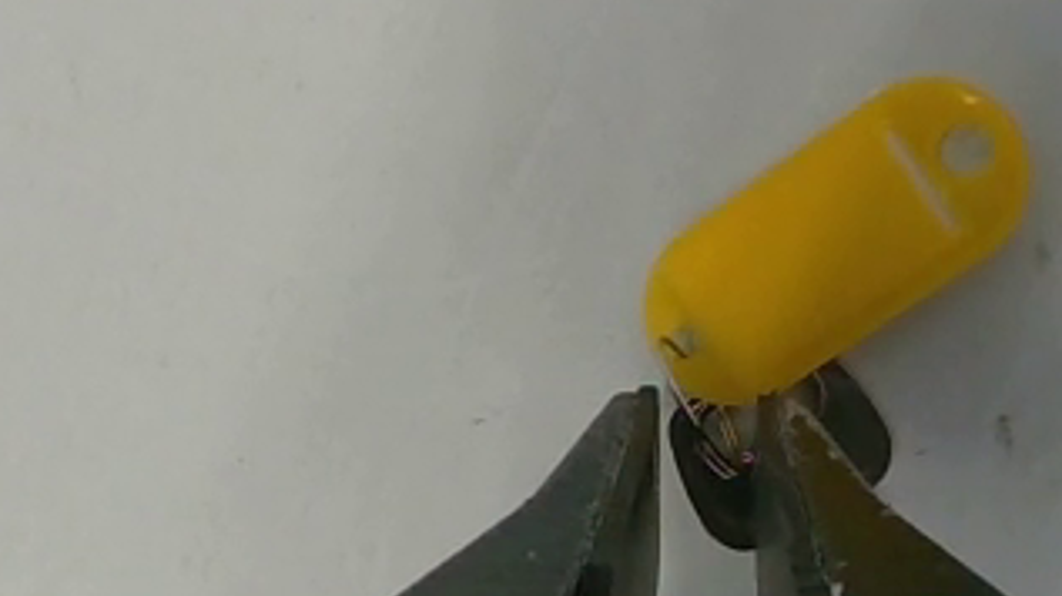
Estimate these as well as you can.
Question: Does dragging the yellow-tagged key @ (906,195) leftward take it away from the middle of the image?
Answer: no

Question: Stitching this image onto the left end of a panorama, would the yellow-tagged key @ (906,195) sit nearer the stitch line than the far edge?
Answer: yes

